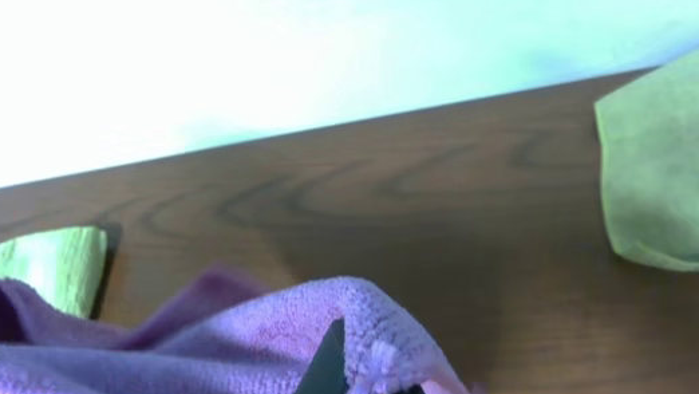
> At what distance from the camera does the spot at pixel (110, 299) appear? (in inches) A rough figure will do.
~20in
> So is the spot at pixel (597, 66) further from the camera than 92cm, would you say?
no
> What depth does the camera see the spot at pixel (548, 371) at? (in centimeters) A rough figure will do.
~32cm
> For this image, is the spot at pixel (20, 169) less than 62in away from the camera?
yes
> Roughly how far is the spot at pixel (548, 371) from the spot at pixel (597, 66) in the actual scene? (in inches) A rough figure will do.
~13in
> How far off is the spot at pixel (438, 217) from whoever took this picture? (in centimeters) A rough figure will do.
~42cm
